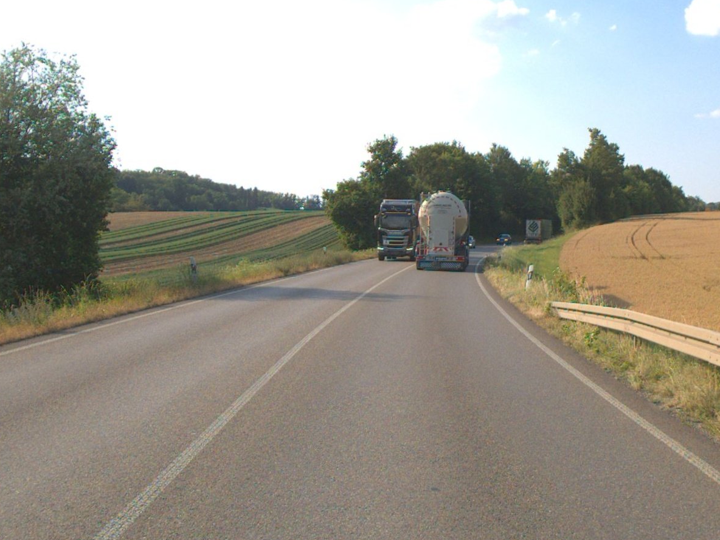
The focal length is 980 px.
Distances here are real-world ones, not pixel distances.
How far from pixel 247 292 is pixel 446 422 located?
20112mm

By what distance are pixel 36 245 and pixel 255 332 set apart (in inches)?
635

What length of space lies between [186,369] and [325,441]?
14.9 feet

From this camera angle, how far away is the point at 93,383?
1052 cm

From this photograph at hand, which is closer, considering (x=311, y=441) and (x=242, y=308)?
(x=311, y=441)

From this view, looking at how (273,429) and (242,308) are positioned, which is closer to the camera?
(273,429)

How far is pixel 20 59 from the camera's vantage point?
98.5 ft

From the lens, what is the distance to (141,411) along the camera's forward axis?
8931mm

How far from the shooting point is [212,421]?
8311mm

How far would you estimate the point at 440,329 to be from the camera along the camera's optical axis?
17.1m

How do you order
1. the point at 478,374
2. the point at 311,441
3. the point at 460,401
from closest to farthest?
the point at 311,441 → the point at 460,401 → the point at 478,374

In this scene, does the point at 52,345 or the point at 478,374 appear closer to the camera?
the point at 478,374

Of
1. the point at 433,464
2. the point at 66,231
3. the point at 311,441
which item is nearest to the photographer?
the point at 433,464

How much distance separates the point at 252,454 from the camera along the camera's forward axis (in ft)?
23.3

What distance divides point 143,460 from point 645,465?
3.50m

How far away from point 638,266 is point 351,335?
55.4m

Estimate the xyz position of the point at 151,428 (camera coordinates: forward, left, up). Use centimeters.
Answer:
(802, 167, -121)

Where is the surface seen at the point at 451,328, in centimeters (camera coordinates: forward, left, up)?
(1757, -165, -99)

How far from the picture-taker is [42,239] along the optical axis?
31.8 m

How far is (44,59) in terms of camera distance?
107ft

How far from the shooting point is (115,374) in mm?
11335

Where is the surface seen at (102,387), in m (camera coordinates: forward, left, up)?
(10.31, 2.64, -1.14)

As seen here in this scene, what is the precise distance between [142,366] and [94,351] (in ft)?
5.50
